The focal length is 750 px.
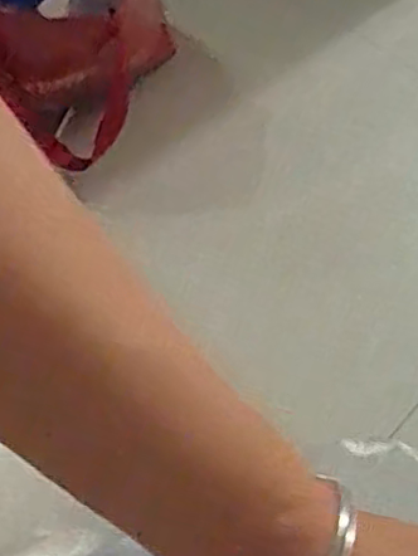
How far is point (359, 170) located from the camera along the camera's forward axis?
36.52 inches

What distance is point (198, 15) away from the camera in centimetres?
133.0

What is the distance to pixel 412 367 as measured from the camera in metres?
0.82

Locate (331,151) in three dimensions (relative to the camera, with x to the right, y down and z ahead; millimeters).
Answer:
(154, -155, 951)

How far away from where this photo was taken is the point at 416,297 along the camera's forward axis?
844mm

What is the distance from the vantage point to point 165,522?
228 millimetres

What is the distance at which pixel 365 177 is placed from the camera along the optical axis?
0.92 m

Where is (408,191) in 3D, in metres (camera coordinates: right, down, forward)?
(0.241, -0.103, 0.907)

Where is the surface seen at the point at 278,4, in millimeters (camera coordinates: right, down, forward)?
(117, -434, 1269)

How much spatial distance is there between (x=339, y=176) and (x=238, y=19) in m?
0.49

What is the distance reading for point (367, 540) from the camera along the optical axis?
0.748 ft

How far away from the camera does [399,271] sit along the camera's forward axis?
2.836 feet

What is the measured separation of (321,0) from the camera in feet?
4.07
